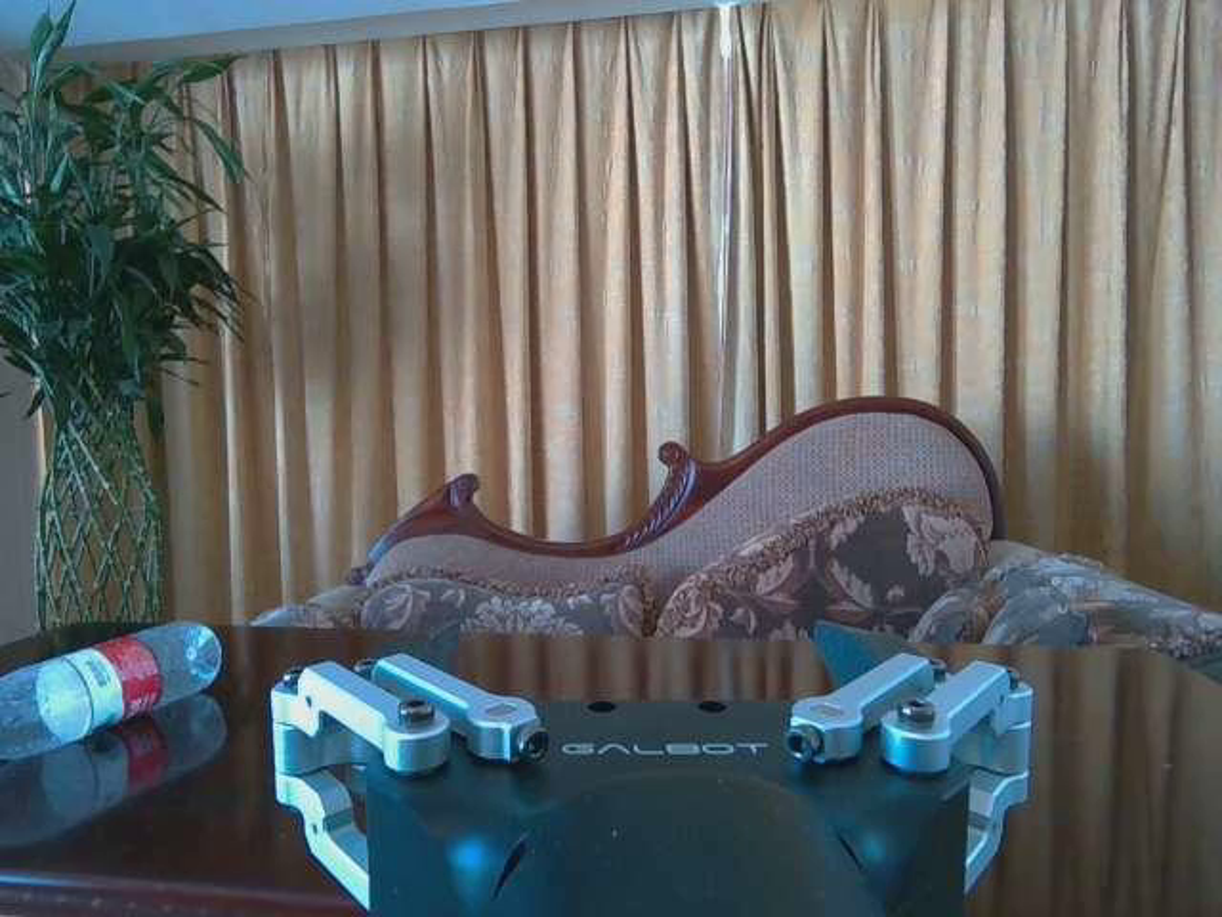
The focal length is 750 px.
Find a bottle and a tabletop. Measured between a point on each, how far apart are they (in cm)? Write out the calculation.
Bottle: pixel (105, 684), depth ≈ 55.4 cm
Tabletop: pixel (575, 665), depth ≈ 68.7 cm
Offset across the image ≈ 34.8 cm
Depth offset = 68.7 - 55.4 = 13.3 cm
Distance = √(offset across the image² + depth offset²) = √(34.8² + 13.3²) = 37.3 cm
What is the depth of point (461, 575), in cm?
183.9
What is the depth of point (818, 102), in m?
2.399
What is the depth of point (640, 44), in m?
2.434
